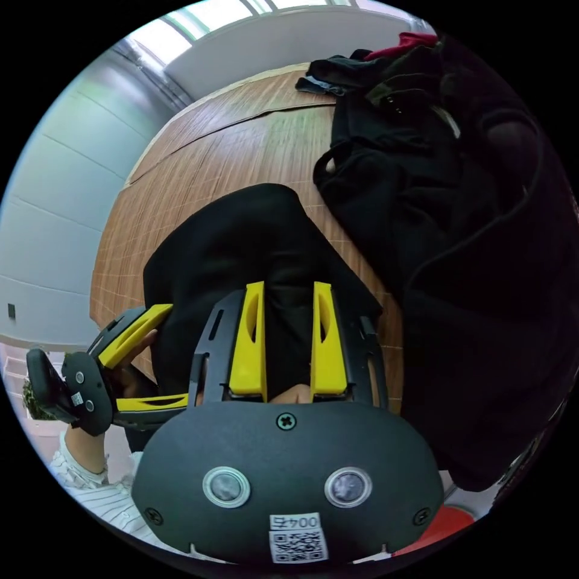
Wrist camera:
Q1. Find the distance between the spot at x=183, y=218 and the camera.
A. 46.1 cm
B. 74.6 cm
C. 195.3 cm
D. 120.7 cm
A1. A

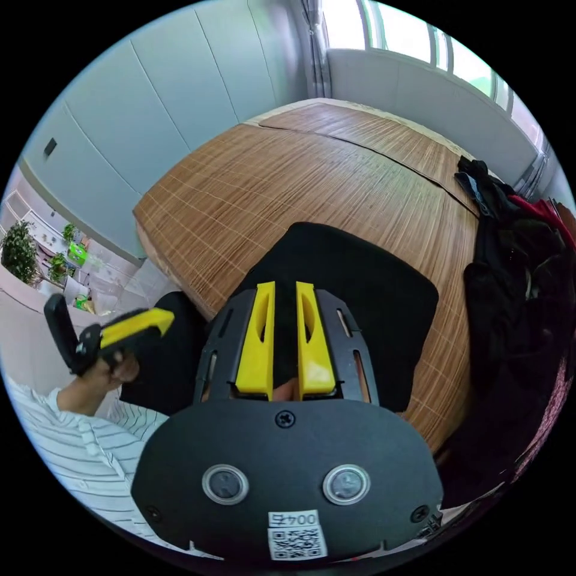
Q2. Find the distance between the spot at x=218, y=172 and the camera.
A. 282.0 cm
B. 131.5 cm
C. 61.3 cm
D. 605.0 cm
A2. C

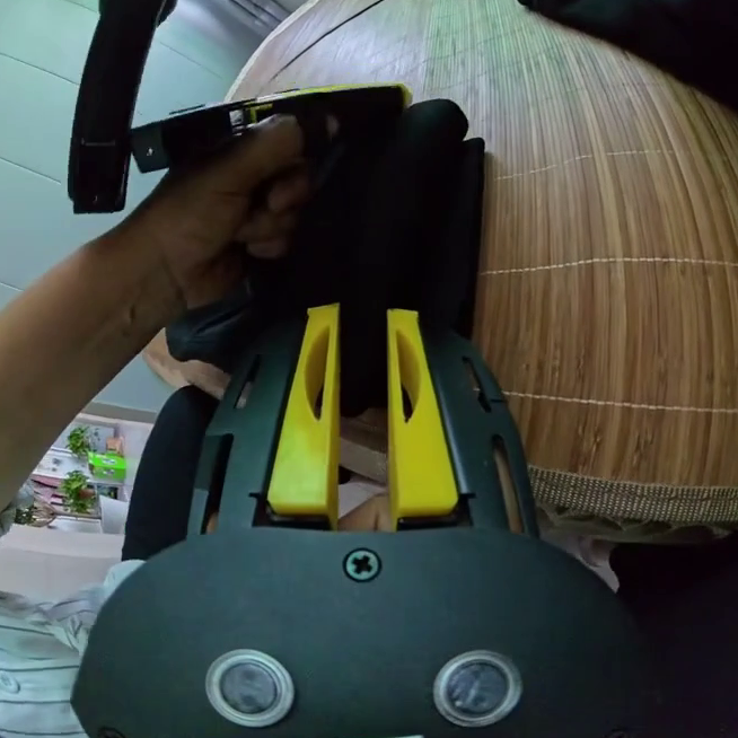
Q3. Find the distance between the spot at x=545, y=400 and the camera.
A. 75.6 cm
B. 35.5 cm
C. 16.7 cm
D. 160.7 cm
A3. C

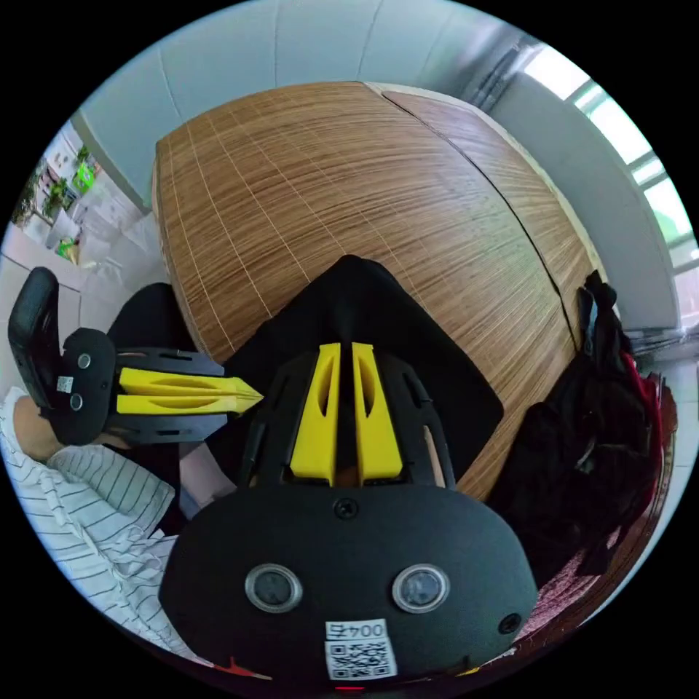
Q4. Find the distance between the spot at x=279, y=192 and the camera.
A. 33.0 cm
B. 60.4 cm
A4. A

